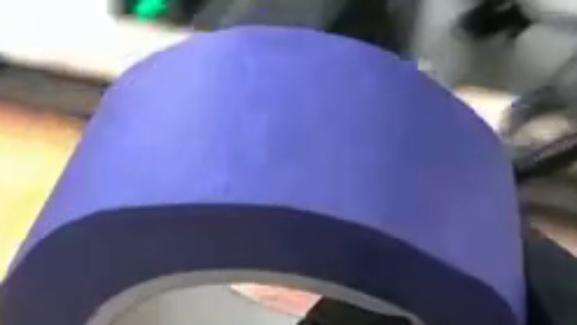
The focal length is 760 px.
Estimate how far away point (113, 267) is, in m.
0.074
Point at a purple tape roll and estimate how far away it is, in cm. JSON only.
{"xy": [283, 167], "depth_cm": 6.9}
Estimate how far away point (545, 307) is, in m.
0.079
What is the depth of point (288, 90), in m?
0.077
